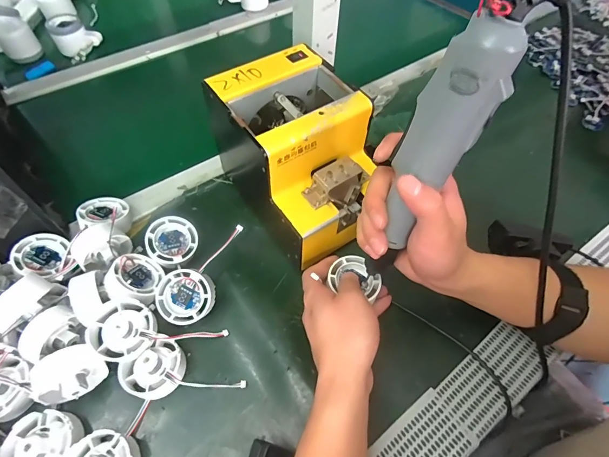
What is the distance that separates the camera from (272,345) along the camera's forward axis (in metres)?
0.343

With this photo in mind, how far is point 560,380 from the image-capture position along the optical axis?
1.570 ft

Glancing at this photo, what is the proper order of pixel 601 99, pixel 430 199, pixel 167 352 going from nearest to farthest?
pixel 430 199, pixel 167 352, pixel 601 99

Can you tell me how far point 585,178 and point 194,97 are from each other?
30.11 inches

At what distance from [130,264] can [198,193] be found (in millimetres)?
126

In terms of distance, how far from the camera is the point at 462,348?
34.0 centimetres

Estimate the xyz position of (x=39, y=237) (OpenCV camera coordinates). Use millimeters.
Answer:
(-290, 10, 378)

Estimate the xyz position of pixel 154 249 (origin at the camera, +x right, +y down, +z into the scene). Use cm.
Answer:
(-16.3, 2.3, 37.4)

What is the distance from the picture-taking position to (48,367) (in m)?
0.297

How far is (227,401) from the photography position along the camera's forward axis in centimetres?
32.0

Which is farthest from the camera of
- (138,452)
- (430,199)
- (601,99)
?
(601,99)

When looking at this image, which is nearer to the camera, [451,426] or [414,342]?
[451,426]

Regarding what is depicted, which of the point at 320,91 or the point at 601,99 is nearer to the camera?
the point at 320,91

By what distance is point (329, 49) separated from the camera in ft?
1.417

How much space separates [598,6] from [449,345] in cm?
84.8

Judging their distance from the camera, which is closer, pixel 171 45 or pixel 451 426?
pixel 451 426

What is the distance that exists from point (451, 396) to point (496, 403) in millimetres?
40

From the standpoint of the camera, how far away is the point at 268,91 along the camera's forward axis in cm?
35.9

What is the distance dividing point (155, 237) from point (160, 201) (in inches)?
3.43

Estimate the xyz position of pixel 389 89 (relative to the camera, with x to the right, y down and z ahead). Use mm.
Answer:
(134, -221, 548)

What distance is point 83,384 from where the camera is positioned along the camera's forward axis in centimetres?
30.5

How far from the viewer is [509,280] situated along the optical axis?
0.942 ft

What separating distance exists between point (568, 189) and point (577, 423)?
0.331 metres
